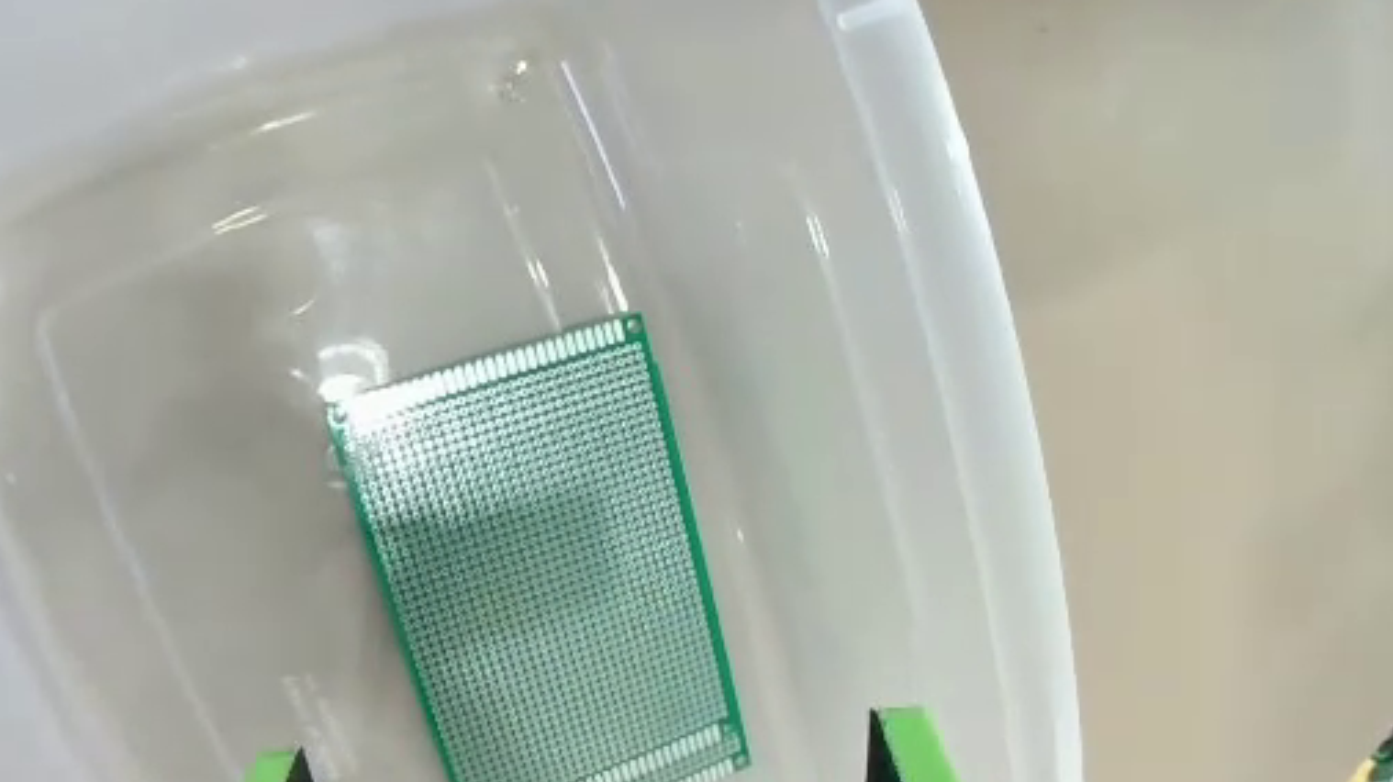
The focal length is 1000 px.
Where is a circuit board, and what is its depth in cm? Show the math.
Pixel: (543, 587)
Opposite edges: (399, 645), (699, 544)
Size in pixels = sqrt((699 - 399)**2 + (645 - 544)**2) = 317 px
True size ~ 8.3 cm
Depth = focal length * true size / size in pixels = 1000 * 8.3 / 317 = 26.2 cm
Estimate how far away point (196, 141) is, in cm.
20.9
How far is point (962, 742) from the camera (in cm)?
21.7
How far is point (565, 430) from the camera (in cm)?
24.7
